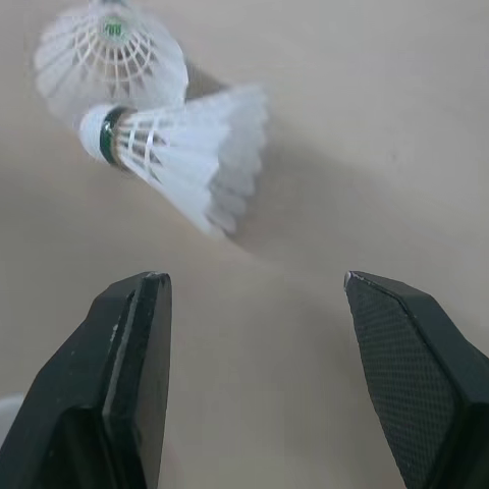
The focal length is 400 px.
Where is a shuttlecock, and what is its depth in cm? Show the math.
Location: (107, 51)
Opposite edges: (36, 74), (177, 44)
Apparent span = √((177 − 36)² + (74 − 44)²) = 144 px
Physical span ≈ 6.2 cm
Distance = focal length × physical span / apparent span = 400 × 6.2 / 144 = 17.2 cm
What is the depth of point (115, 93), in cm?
18.3
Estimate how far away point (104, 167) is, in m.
0.178
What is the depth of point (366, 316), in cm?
9.2
